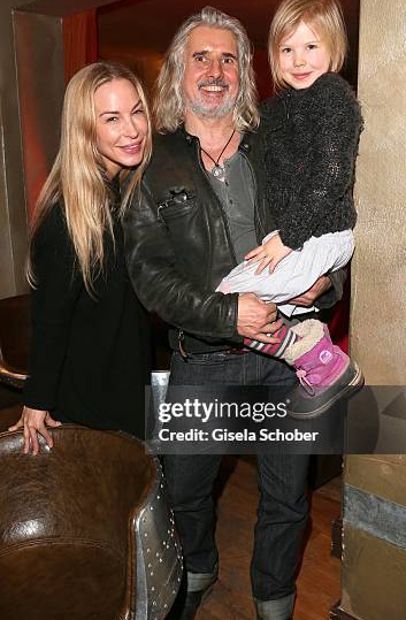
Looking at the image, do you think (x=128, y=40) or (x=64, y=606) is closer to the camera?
(x=64, y=606)

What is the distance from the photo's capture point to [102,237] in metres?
1.76

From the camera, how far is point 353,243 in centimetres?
172

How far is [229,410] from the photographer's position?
1.95 m

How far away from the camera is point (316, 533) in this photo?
2738mm

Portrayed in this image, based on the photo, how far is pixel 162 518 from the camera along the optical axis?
4.39 feet

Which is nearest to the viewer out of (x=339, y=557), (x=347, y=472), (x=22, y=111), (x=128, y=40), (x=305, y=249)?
(x=305, y=249)

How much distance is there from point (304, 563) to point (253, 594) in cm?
51

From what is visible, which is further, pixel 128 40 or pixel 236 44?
pixel 128 40

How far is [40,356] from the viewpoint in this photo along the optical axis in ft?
5.76

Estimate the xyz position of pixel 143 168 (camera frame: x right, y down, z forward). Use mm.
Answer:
(-179, -423, 1773)

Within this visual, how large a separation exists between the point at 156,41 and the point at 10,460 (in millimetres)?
7182

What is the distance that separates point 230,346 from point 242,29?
101cm

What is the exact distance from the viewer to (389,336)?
1.72 metres

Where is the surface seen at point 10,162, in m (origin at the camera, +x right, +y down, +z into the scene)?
(-1.23, -0.94, 3.80)

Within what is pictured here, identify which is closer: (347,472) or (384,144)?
(384,144)

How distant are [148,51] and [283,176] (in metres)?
7.39

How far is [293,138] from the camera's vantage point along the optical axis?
170 centimetres

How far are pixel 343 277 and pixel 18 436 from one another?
1042mm

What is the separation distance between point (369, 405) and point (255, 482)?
4.89 feet

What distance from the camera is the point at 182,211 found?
1.75 m

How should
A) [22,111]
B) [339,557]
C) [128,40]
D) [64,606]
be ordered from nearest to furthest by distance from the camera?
[64,606] → [339,557] → [22,111] → [128,40]

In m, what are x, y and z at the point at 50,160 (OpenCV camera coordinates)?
(-0.98, -0.96, 3.79)
